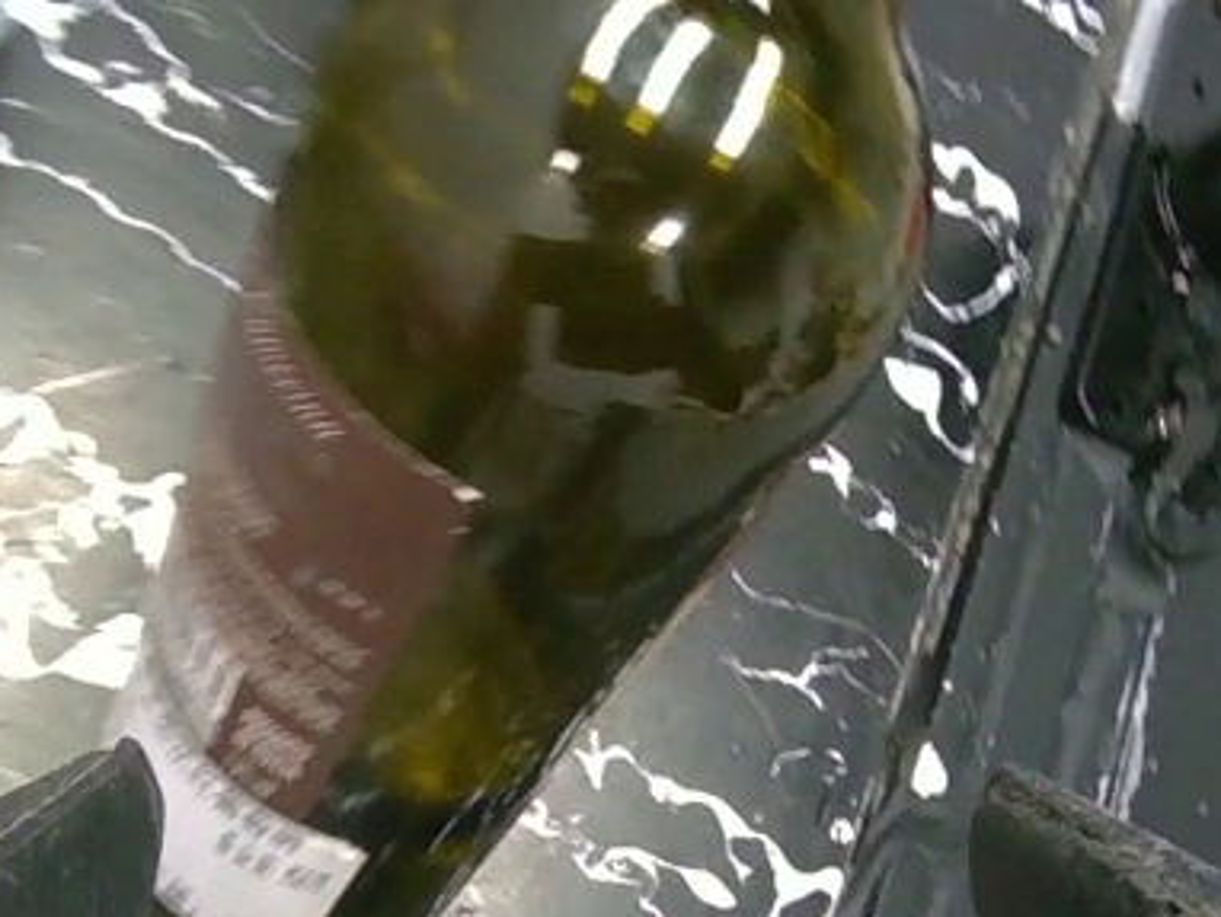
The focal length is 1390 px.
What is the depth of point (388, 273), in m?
0.14
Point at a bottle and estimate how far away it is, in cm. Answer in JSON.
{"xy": [525, 423], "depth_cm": 14.0}
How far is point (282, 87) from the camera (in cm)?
34.9
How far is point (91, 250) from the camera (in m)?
0.32
